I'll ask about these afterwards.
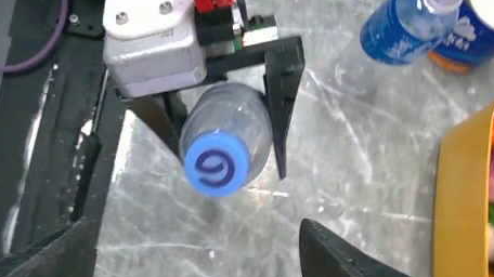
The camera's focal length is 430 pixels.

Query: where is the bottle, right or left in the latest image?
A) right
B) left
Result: A
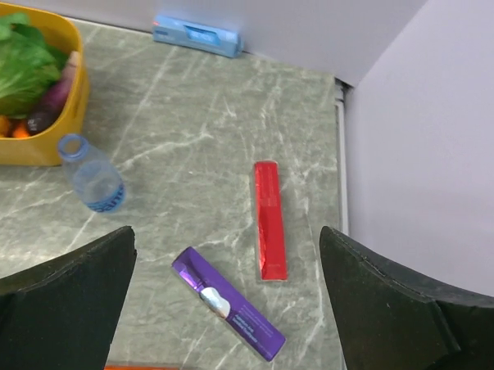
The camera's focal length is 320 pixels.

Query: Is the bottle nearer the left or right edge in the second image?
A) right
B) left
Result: B
